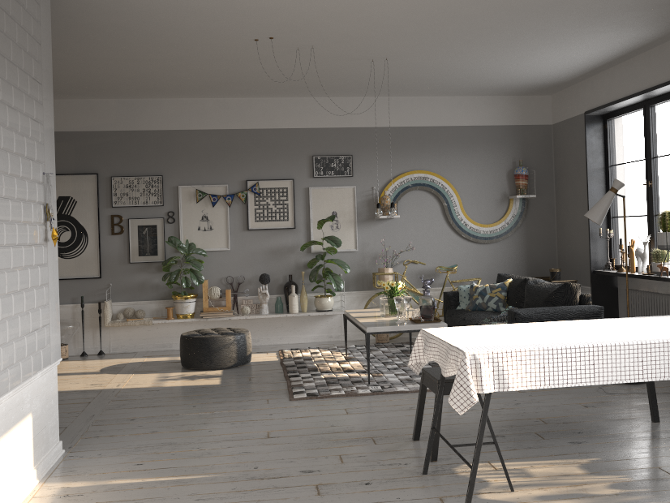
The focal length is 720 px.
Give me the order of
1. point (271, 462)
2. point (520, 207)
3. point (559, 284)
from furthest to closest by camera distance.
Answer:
1. point (520, 207)
2. point (559, 284)
3. point (271, 462)

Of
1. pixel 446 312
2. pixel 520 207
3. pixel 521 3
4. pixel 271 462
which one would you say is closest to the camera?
pixel 271 462

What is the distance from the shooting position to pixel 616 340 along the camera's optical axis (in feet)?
10.9

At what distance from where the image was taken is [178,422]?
5.25 meters

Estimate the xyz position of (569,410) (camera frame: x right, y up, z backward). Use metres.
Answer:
(1.68, -1.13, -5.16)

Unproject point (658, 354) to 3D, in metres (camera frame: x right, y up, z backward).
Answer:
(1.47, -0.47, -3.27)

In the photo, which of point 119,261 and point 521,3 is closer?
point 521,3

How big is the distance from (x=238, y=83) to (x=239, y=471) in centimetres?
485

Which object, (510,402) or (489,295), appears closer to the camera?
(510,402)

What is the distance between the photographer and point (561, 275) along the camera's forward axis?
908cm

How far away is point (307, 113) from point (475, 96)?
7.05 ft

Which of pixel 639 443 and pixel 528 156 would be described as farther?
pixel 528 156

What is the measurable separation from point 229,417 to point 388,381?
1555mm

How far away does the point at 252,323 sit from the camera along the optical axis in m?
8.74

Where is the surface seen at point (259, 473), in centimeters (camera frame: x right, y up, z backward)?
(-42, -124, -406)

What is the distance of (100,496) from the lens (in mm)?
3797

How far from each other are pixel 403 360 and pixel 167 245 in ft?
10.6

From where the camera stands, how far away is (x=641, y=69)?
703 centimetres

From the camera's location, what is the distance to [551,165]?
9154 millimetres

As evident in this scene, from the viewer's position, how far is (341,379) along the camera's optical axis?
253 inches

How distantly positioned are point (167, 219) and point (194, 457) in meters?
4.64

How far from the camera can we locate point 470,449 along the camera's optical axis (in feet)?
14.3

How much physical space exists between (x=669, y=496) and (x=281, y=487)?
1927 mm
